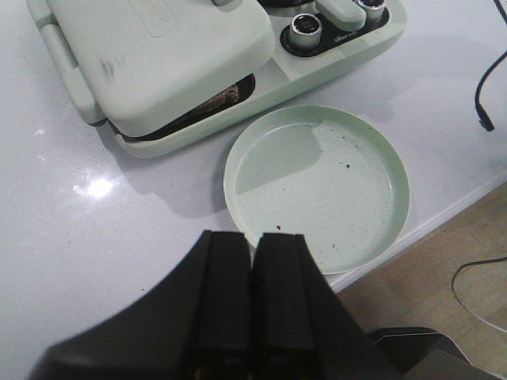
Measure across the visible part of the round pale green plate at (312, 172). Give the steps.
True size ~ 18.4 cm
Edge pixels: (229, 152), (405, 219)
Size in pixels = sqrt((405 - 229)**2 + (219 - 152)**2) = 188 px
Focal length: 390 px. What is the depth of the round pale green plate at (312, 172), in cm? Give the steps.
Distance from the camera = focal length * true size / size in pixels = 390 * 18.4 / 188 = 38.2 cm
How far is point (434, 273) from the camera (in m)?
1.181
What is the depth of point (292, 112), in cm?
42.5
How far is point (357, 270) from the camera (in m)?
0.364
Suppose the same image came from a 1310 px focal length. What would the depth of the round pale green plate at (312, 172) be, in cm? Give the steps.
Distance from the camera = focal length * true size / size in pixels = 1310 * 18.4 / 188 = 128.2 cm
